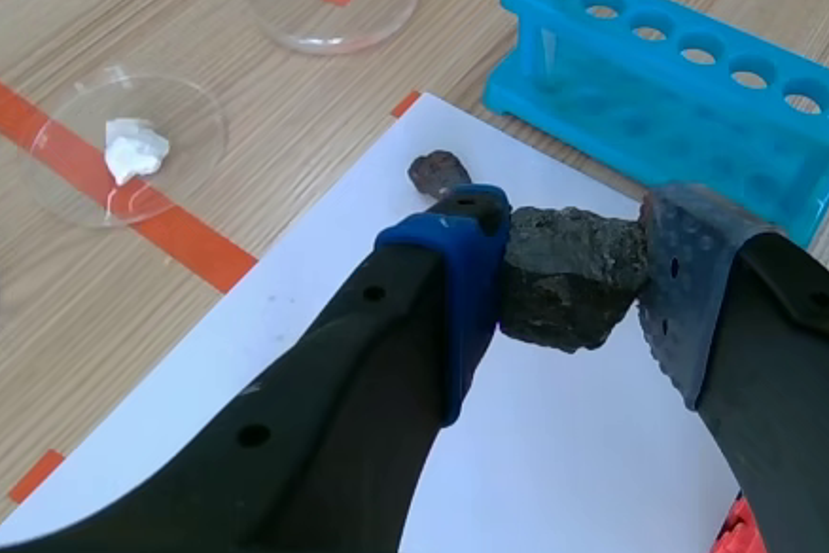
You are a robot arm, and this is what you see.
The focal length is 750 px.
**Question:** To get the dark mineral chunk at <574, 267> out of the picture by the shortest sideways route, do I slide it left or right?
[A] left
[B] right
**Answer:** B

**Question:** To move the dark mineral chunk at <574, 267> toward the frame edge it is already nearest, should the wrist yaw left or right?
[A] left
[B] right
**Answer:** A

